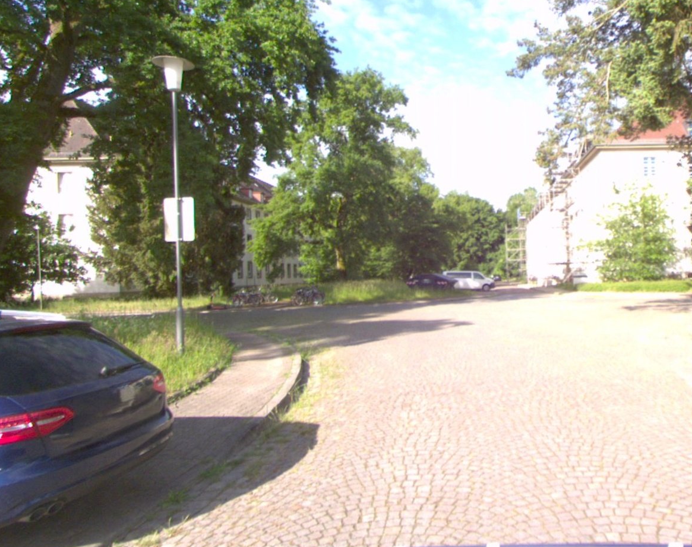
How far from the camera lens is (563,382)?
762 cm

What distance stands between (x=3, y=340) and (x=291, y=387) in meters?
4.65

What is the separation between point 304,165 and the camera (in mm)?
52924

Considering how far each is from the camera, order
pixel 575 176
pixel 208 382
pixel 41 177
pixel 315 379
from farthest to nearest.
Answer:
1. pixel 575 176
2. pixel 41 177
3. pixel 315 379
4. pixel 208 382

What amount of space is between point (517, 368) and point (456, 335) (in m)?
5.63

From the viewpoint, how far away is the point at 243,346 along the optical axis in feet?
49.8

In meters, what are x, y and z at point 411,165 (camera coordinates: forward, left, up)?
(76.41, -9.87, 15.16)

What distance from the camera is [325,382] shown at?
31.4 ft

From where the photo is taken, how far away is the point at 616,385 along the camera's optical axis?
23.4 feet

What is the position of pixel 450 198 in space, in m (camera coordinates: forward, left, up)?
(75.37, -15.23, 10.60)

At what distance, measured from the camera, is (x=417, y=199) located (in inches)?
2614

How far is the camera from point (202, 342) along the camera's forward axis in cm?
1257

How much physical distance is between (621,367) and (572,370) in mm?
911

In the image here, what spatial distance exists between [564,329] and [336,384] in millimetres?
8066

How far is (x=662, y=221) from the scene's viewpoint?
34.0 metres

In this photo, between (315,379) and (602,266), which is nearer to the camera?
(315,379)

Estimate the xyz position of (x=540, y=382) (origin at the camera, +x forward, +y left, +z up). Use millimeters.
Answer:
(7686, -2948, -1655)

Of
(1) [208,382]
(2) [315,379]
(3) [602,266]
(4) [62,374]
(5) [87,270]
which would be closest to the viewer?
(4) [62,374]

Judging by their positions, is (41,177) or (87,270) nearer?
(41,177)

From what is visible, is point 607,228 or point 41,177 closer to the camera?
point 41,177

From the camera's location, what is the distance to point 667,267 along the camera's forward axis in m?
39.9

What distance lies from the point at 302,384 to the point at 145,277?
32.7 meters

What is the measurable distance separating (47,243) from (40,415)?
134 ft
